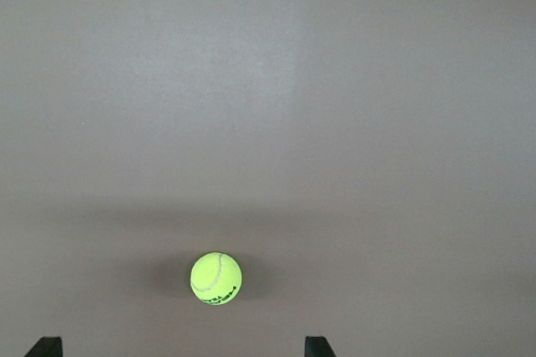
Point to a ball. (216, 278)
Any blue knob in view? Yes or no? No
